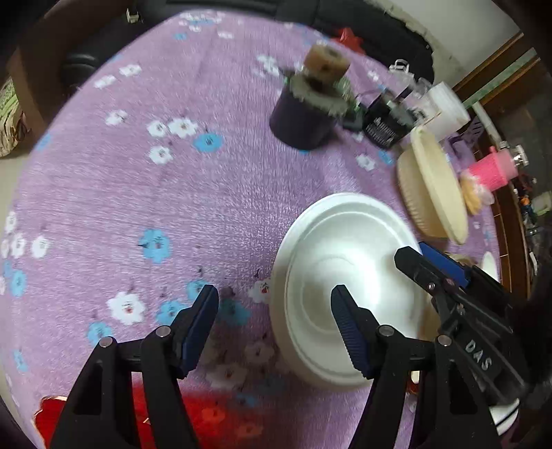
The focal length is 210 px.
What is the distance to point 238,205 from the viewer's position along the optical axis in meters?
0.15

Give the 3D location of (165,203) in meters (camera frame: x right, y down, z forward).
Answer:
(-0.077, -0.020, 0.135)

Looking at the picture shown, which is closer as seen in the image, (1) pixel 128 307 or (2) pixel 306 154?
(1) pixel 128 307

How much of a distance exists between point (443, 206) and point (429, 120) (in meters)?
0.21

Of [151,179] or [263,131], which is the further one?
[263,131]

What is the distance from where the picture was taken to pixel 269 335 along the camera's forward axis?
13.5 centimetres

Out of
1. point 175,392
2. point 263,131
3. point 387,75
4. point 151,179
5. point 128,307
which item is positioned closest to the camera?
point 175,392

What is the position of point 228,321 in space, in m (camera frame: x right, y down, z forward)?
(-0.031, 0.059, 0.129)

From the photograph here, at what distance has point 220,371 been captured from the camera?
11.7cm

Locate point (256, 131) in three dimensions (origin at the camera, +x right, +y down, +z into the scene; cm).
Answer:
(-1.7, -9.0, 17.5)

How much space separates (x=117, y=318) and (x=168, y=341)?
0.239 feet

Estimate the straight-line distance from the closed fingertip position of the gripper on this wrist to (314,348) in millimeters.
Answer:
48

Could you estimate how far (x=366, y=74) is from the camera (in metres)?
0.28

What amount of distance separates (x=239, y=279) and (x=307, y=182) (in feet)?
0.32

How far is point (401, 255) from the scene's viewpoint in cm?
13.2

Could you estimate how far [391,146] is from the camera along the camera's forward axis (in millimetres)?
223

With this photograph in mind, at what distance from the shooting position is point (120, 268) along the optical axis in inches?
4.44

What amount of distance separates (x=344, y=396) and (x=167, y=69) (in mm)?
373

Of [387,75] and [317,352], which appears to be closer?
[317,352]

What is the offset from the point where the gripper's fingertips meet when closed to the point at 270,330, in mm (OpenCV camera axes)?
(-3, 33, 6)

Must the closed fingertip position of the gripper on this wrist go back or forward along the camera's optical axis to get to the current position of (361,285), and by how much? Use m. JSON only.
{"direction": "forward", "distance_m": 0.024}

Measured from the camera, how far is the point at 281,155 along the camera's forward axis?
0.18 meters

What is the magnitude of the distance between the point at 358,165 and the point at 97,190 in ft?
0.79

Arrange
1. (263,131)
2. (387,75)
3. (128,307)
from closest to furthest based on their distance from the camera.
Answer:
(128,307), (263,131), (387,75)

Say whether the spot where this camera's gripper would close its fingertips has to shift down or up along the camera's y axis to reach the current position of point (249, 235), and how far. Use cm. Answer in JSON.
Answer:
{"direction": "up", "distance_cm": 3.2}

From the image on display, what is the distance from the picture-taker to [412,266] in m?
0.12

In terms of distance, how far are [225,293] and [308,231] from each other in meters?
0.07
